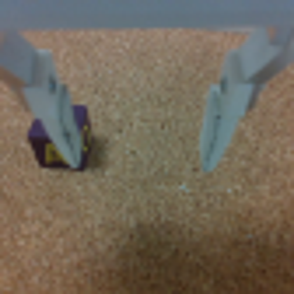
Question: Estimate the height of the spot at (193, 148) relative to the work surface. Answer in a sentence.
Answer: Its height is 0.0 centimetres.

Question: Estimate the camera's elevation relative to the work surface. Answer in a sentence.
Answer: The camera is at 21.8 centimetres.

